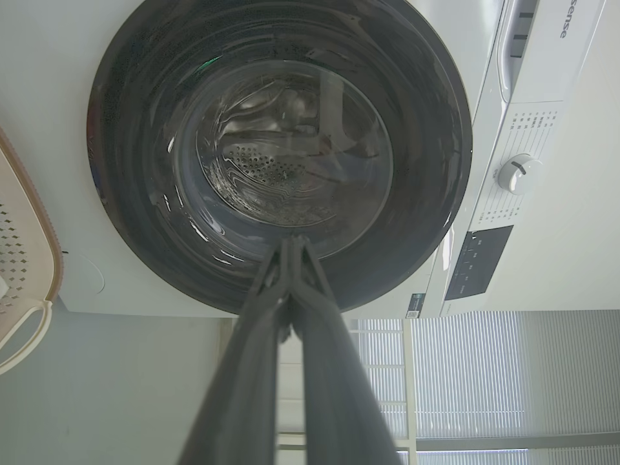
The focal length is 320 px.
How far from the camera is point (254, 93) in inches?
16.69

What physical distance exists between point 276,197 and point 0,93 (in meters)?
0.40

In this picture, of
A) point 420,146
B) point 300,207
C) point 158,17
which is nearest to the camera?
point 158,17

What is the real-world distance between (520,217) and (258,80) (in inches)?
18.10

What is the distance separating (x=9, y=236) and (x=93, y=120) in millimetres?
225

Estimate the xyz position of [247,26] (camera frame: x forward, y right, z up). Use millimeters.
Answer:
(329, -67, 222)

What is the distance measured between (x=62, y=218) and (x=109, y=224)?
77 millimetres

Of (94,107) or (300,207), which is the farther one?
(300,207)

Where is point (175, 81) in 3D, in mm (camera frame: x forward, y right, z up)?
(360, -157, 177)

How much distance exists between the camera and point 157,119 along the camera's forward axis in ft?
1.26

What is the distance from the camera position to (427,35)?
32.6cm

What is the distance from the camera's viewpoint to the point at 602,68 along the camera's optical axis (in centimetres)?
39.1

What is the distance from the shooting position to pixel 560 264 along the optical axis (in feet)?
1.93

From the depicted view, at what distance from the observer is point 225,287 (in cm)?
51.7

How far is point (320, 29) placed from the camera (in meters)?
0.33

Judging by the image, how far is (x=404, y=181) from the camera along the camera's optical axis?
431 mm

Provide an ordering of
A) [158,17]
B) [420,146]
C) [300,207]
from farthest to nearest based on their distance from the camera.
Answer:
[300,207], [420,146], [158,17]

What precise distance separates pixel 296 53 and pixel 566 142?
0.40 m

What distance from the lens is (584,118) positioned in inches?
16.90

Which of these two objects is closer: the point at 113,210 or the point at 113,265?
the point at 113,210

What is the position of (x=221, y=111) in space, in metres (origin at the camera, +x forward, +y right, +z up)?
(0.437, -0.125, 0.170)

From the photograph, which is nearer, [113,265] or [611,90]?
[611,90]

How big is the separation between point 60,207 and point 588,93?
0.79 m
